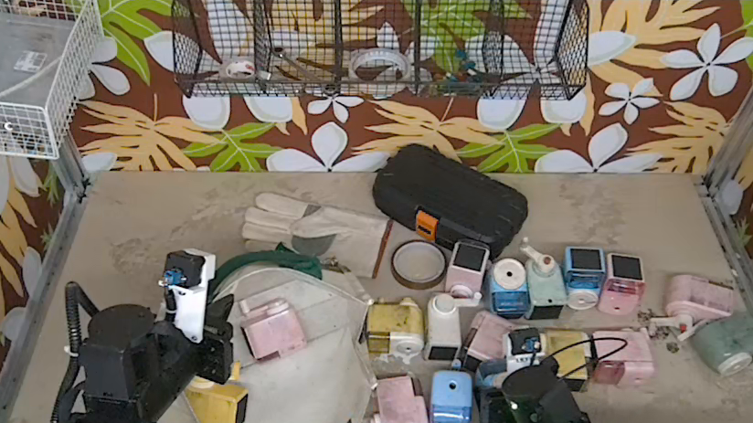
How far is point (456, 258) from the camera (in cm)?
102.3
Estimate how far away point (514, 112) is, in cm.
116.4
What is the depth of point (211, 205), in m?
1.20
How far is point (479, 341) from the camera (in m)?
0.96
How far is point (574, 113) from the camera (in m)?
1.17
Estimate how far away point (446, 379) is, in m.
0.89
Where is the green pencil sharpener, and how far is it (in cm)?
(546, 301), 99.7 cm
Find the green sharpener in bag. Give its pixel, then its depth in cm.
(730, 343), 96.1 cm
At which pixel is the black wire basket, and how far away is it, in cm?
(363, 23), 100.0 cm
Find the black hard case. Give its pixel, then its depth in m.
(445, 198), 1.129 m
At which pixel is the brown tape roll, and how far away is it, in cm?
(417, 264), 111.1 cm
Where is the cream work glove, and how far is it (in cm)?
(274, 216), 116.9 cm
